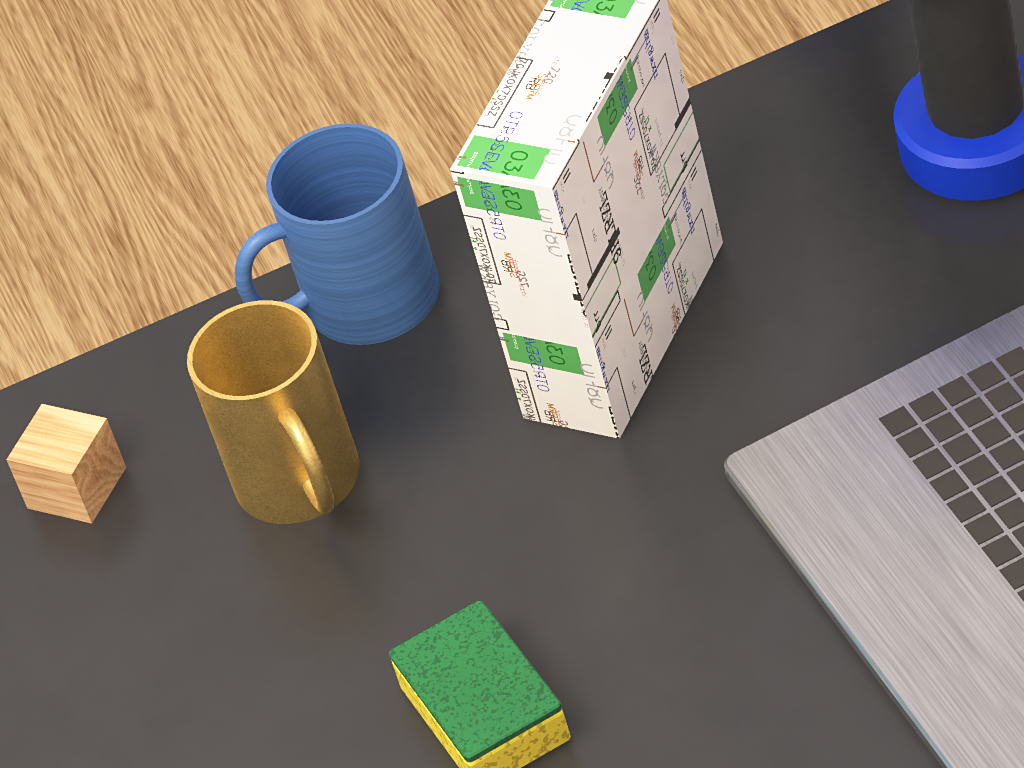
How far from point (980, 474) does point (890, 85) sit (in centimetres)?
33.0

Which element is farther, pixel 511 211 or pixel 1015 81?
pixel 1015 81

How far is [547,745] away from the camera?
2.298 m

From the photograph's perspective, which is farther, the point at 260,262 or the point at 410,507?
the point at 260,262

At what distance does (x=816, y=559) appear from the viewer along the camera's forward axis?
7.680 ft

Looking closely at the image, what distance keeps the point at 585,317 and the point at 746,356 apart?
138 mm

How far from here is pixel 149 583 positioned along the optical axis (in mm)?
2441

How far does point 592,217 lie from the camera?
2349mm

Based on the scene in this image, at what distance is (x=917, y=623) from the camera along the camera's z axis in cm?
229.8

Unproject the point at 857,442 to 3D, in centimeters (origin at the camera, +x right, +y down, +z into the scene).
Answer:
(19.3, 3.3, 239.1)

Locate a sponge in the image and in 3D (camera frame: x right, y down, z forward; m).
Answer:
(479, 692), at (-0.017, 0.166, 2.299)

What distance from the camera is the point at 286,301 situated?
2528 mm

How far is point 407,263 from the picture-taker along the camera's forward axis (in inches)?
98.54

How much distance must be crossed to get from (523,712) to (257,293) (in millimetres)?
355

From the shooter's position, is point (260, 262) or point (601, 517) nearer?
point (601, 517)

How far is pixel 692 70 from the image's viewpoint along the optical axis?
3751 millimetres

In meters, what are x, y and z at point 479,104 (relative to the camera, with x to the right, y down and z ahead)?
(-0.029, -0.246, 3.775)

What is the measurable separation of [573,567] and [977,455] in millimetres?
232
